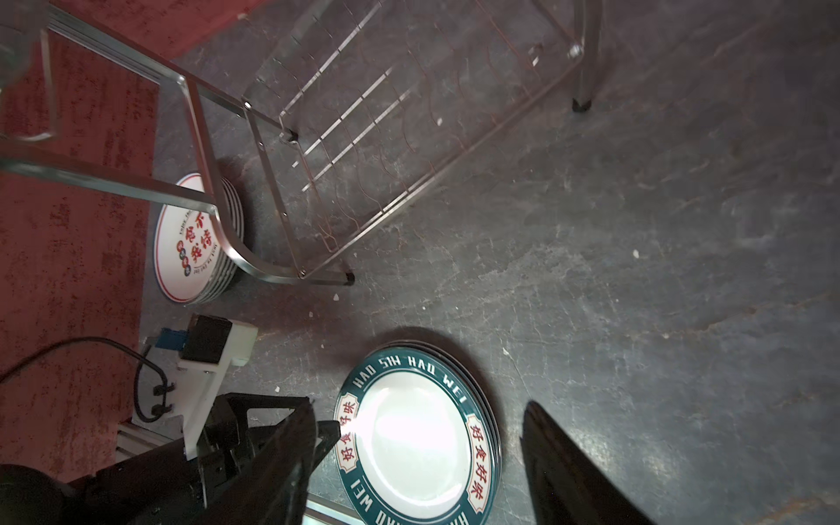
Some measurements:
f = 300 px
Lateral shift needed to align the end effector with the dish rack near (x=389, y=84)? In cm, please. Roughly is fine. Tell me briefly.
4 centimeters to the left, approximately.

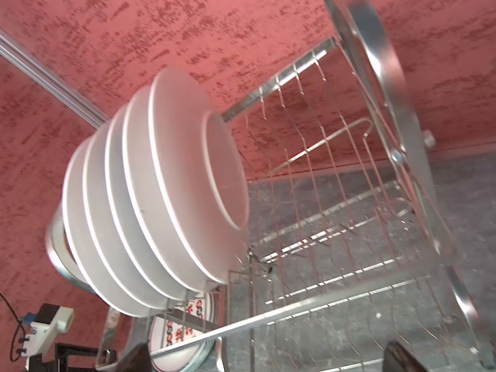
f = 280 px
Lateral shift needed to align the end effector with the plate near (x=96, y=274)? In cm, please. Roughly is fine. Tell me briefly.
13 centimeters to the left, approximately.

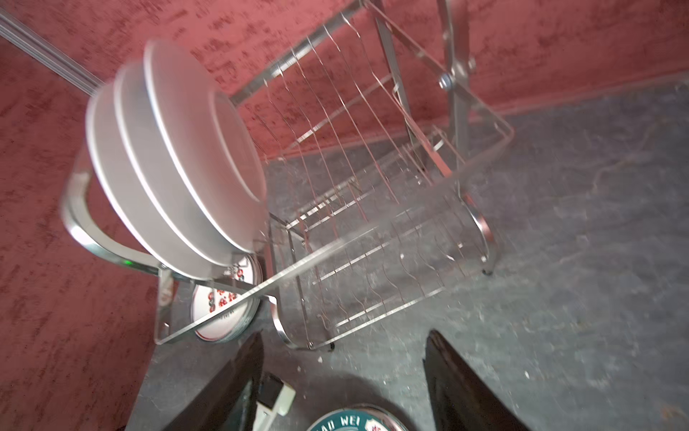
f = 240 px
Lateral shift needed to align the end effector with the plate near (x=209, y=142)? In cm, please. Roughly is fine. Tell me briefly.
10 centimeters to the left, approximately.

